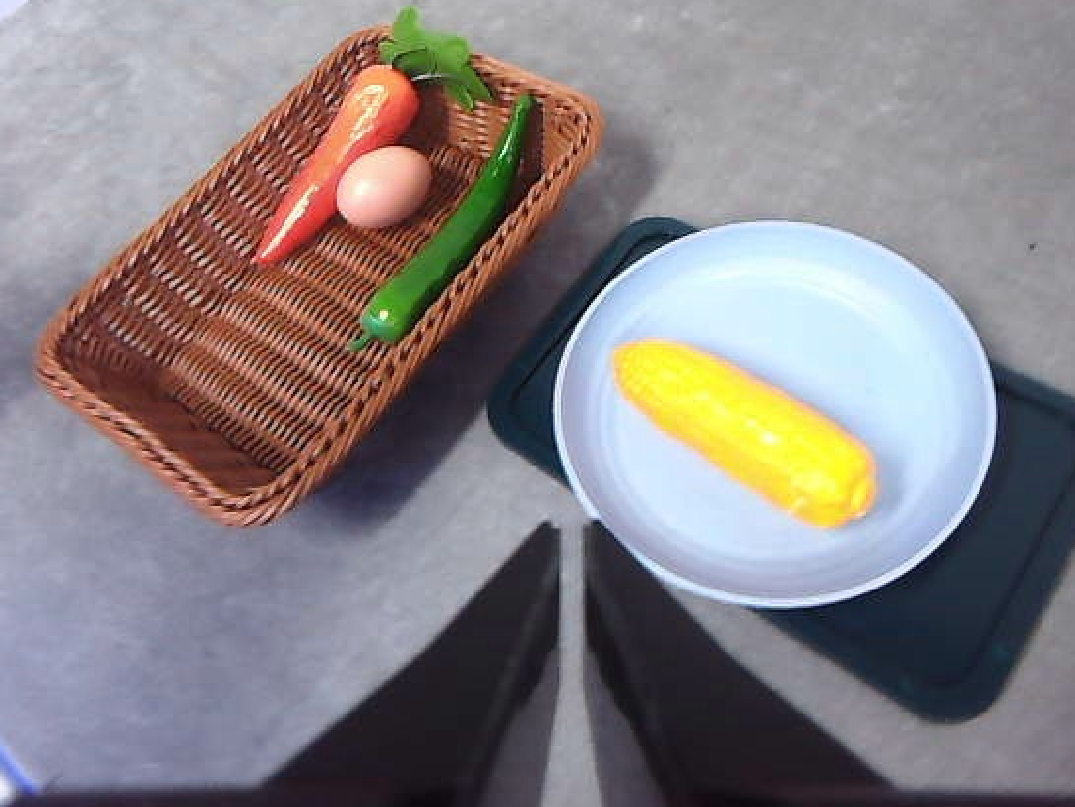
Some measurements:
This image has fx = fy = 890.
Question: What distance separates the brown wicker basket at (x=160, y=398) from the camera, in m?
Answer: 0.492

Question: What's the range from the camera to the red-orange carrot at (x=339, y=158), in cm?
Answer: 52.1

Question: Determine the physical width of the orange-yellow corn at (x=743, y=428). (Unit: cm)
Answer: 4.3

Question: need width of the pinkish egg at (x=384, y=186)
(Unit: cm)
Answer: 5.9

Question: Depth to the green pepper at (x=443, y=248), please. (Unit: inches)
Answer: 19.2

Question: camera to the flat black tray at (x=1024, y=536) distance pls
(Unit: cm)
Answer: 38.8

